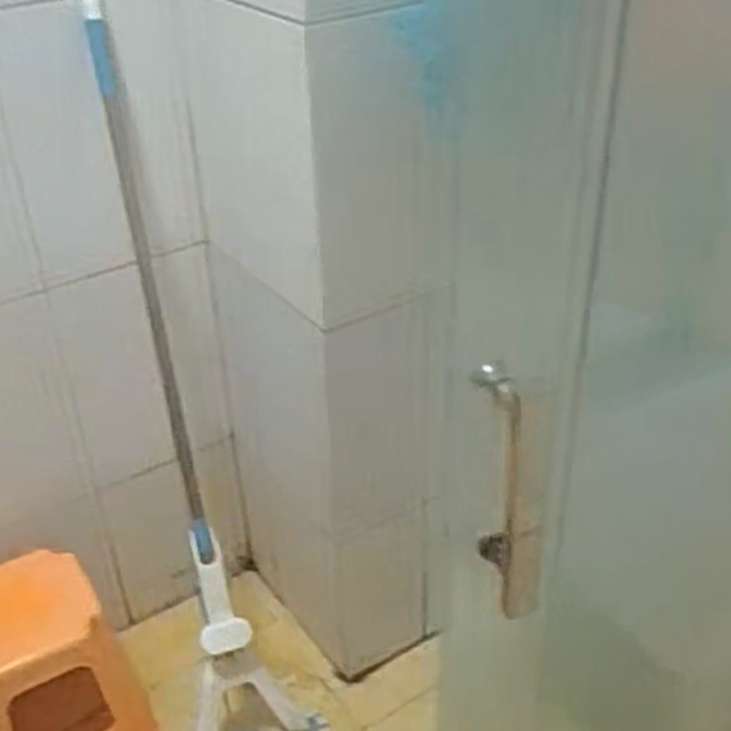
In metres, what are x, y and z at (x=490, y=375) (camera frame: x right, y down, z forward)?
(0.082, 0.007, 0.621)

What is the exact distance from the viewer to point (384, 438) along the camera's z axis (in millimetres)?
1568

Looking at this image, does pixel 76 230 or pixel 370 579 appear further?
pixel 370 579

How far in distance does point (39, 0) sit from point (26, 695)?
3.302ft

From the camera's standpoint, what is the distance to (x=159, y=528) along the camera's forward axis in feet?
5.70

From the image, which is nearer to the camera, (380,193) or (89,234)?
(380,193)

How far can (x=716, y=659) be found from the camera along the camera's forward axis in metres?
1.29

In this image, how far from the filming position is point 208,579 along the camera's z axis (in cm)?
144.6

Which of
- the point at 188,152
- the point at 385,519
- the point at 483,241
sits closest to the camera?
the point at 483,241

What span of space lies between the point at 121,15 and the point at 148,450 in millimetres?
756

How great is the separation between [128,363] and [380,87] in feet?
2.27

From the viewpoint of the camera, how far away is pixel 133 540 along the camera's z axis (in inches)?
68.97

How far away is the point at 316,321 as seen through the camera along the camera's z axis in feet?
4.86

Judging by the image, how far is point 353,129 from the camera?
1292 mm

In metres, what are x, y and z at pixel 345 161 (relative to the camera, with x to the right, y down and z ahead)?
(-0.029, -0.287, 1.334)

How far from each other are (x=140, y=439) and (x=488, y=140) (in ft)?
2.81

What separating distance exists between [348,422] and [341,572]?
0.970 feet

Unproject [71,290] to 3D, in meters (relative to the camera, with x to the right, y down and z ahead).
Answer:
(-0.489, -0.126, 1.553)

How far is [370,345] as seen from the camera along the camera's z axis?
1.48 metres

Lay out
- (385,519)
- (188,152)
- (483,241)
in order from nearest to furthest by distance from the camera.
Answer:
(483,241) < (188,152) < (385,519)

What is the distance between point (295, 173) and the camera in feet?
4.56

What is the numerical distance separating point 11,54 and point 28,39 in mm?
36
